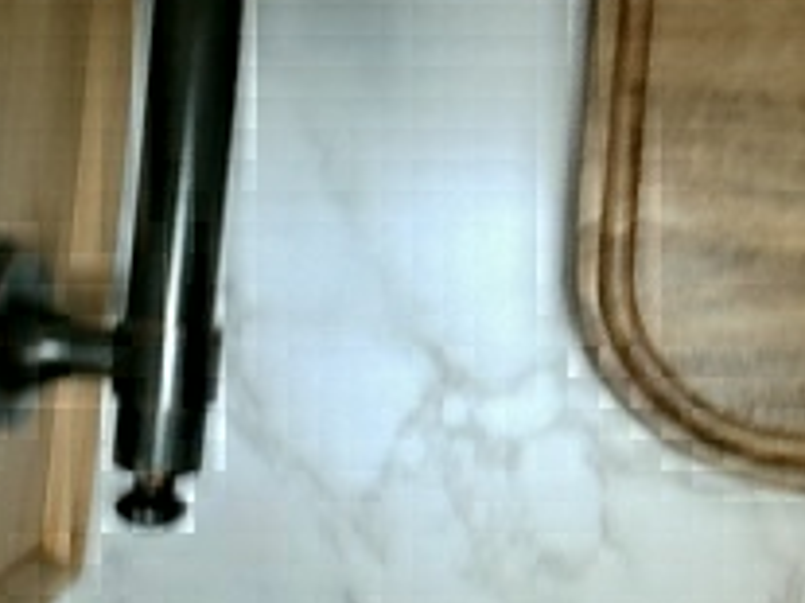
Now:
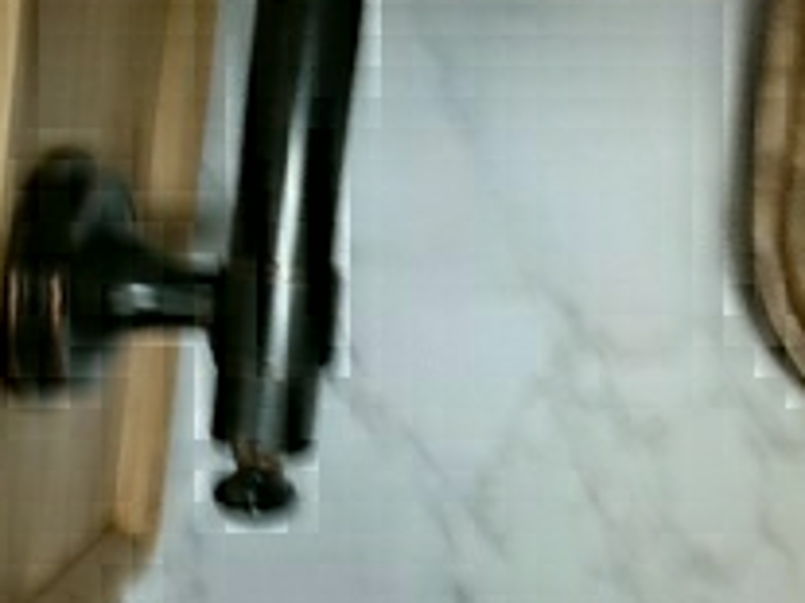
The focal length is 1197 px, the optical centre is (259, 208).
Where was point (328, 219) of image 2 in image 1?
[206, 287]
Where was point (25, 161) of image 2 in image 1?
out of view
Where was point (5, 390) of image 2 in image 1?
out of view
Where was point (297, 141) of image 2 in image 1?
[181, 227]
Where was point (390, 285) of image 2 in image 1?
[284, 331]
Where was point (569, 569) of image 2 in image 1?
[440, 577]
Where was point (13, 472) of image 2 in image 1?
out of view
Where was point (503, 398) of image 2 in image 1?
[382, 428]
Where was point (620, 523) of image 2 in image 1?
[482, 535]
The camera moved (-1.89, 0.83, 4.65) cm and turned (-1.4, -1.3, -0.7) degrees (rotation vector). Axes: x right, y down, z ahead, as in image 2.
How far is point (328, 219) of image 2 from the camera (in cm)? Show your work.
Match in image 1: (206, 287)
Lens distortion: small
Without the rotation = (206, 287) rotated by (1.4, 1.3, 0.7) degrees = (232, 257)
Shift in x = 232 − 328 = -96 px
Pixels from centre = 232 − 259 = -27 px
Depth = (focal length × move right − pixels from centre × move ahead) / shift = (1197 × (-1.89) − (-27) × 4.65) / (-96) = (-2262.33 − (-125.55)) / (-96) = -2136.78 / (-96) = 22.3 cm
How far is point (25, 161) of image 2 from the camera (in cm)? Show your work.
Match in image 1: out of view, so can't triangulate
Depth ≈ 22.6 cm
